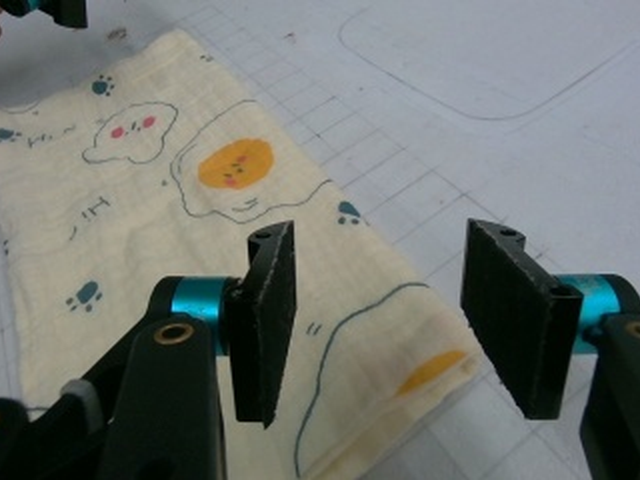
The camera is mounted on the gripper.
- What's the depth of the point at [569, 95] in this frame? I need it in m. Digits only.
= 0.195
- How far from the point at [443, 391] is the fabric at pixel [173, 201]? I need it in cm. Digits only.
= 15.1
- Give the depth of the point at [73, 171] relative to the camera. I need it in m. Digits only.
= 0.250
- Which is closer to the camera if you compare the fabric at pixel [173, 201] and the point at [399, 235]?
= point at [399, 235]
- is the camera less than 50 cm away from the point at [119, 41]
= yes
